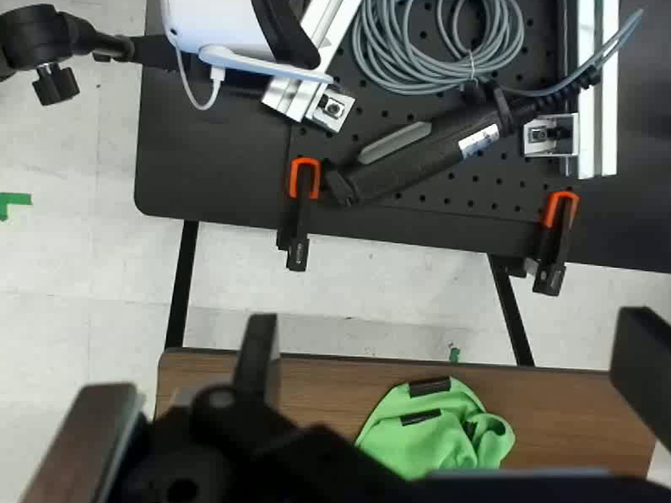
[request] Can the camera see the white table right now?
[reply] no
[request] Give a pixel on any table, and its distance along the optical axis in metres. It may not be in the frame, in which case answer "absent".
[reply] (564,409), 0.748 metres
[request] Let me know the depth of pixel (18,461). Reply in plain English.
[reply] Estimated at 1.493 metres.
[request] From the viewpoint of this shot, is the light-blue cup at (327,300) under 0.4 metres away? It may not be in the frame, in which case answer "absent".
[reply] absent
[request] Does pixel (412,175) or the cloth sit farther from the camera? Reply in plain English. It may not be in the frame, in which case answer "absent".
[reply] That would be the cloth.
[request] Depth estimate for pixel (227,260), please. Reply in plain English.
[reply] Roughly 1.435 metres.
